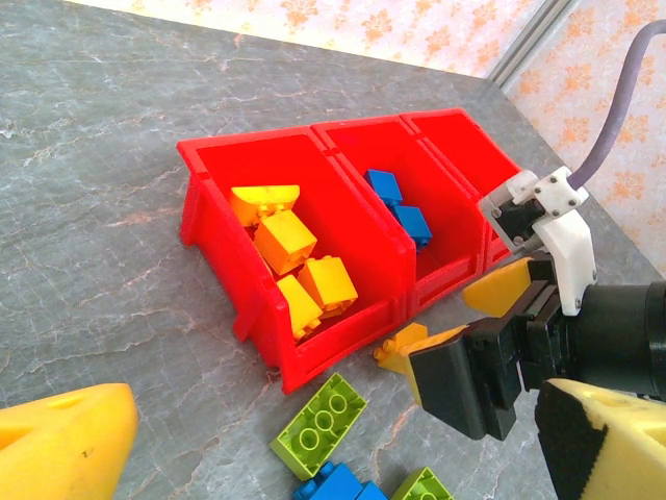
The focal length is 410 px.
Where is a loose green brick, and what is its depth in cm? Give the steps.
Position in the image: (319, 411)
Edge pixels: (286, 466), (354, 389)
Size in the image = √((354 - 286)² + (466 - 389)²) = 103 px
Real size ≈ 6.7 cm
Distance = focal length × real size / size in the image = 410 × 6.7 / 103 = 26.7 cm
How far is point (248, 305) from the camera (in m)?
0.274
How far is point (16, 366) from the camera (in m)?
0.237
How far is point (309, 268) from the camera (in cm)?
31.9
